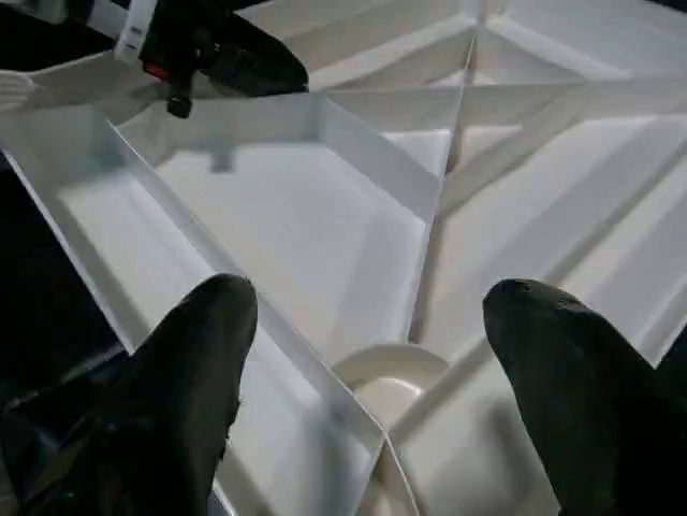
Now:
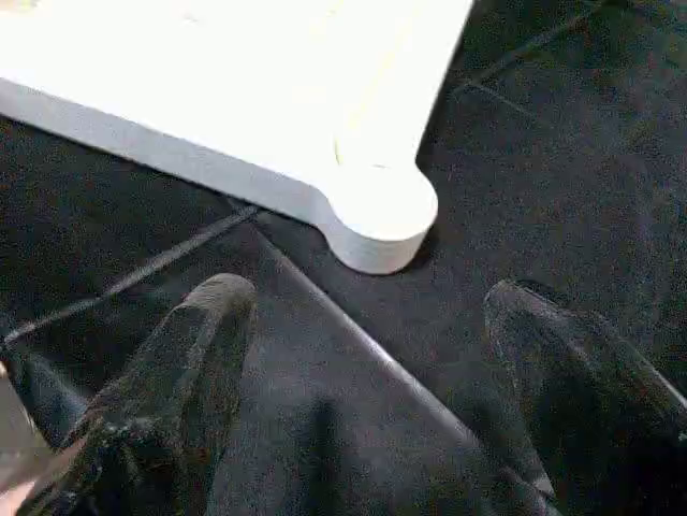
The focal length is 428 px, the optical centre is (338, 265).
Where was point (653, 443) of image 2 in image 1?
on the gripper
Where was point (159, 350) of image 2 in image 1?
on the gripper
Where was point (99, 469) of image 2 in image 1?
on the gripper
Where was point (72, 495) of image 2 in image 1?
on the gripper
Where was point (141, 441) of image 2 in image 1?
on the gripper
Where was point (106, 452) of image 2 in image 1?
on the gripper
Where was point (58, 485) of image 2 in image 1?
on the gripper
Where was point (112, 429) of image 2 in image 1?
on the gripper
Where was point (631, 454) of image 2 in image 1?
on the gripper
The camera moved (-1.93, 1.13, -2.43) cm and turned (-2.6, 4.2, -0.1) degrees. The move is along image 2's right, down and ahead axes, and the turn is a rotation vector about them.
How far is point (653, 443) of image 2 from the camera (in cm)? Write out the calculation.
Same point in image 1: it moves with the camera, so can't triangulate
Depth by eye ≈ 5.5 cm
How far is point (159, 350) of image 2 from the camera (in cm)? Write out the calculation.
Same point in image 1: it moves with the camera, so can't triangulate
Depth by eye ≈ 7.4 cm
